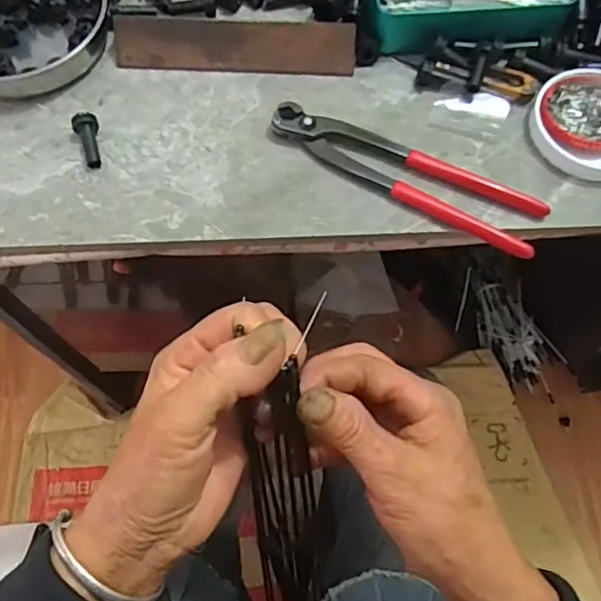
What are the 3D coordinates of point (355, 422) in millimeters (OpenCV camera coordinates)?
(25, 56, 259)

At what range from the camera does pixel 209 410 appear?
0.23 metres

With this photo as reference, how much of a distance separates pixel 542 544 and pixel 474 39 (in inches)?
37.52

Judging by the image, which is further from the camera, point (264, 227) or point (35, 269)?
point (35, 269)

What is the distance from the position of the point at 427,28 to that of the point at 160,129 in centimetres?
21.5

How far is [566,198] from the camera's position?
1.318 ft

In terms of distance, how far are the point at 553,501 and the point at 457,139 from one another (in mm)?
910

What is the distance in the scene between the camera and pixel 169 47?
43.9 cm

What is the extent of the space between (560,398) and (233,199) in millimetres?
1007

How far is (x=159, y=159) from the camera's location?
0.41 meters

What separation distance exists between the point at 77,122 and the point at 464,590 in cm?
37.5

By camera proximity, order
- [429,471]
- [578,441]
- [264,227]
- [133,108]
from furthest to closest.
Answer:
[578,441]
[133,108]
[264,227]
[429,471]

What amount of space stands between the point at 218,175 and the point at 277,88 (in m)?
0.09

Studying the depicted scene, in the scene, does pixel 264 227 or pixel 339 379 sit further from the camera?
pixel 264 227

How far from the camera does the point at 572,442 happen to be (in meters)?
1.15

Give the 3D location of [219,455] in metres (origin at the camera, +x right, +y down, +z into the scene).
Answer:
(-0.040, 0.076, 0.275)

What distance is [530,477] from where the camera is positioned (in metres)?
1.10

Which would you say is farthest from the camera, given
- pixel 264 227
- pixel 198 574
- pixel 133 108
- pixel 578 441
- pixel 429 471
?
pixel 578 441

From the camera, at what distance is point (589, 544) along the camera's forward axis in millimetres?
1062

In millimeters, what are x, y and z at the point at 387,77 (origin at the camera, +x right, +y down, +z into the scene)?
(68, -176, 445)

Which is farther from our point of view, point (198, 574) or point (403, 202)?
point (198, 574)

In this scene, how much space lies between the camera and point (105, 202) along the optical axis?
1.276 ft

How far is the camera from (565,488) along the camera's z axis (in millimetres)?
1098
